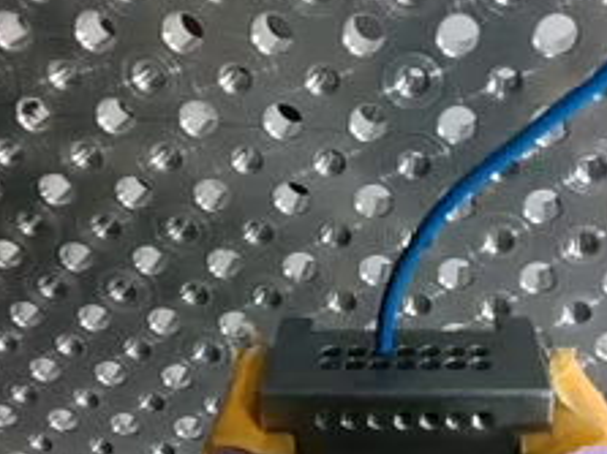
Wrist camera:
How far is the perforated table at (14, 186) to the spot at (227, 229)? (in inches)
roughly 2.2 inches
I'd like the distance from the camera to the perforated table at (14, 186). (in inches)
roughly 8.6 inches
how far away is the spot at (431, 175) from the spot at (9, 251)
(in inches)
roughly 4.6 inches
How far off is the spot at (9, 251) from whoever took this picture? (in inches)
roughly 9.0 inches
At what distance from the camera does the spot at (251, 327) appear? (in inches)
roughly 8.8 inches
